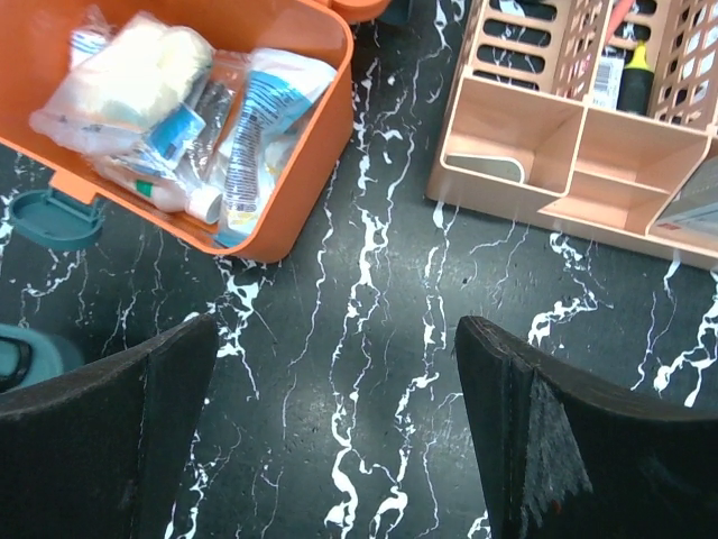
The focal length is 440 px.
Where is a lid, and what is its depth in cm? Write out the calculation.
Position in the image: (56, 221)
Endpoints: (10, 204), (99, 234)
Size in the image = √((99 - 10)² + (234 - 204)²) = 94 px
True size ≈ 5.1 cm
Depth = focal length × true size / size in the image = 440 × 5.1 / 94 = 23.9 cm
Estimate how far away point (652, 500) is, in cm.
5.9
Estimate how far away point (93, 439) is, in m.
0.076
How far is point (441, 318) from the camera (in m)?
0.365
